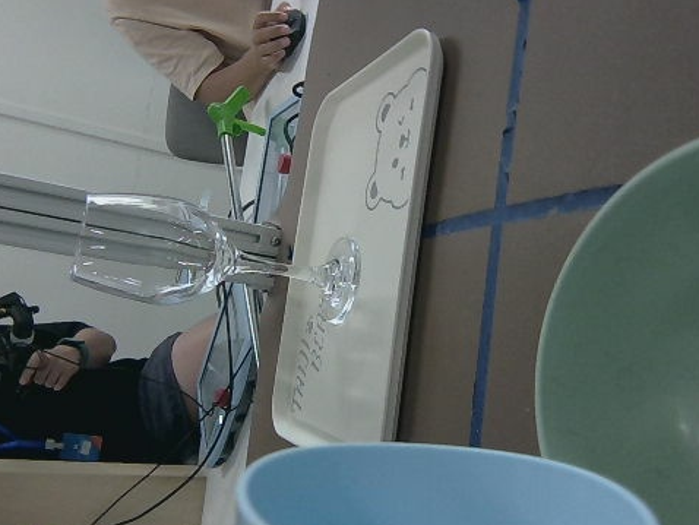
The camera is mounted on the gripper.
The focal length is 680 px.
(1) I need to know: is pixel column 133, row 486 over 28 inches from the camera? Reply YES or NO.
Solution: YES.
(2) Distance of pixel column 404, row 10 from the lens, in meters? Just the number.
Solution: 0.487
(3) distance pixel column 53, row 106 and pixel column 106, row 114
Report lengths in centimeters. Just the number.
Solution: 17.7
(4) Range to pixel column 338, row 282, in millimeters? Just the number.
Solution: 539
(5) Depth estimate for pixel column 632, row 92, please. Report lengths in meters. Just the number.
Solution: 0.272
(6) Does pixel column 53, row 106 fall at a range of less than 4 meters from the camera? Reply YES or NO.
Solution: YES.
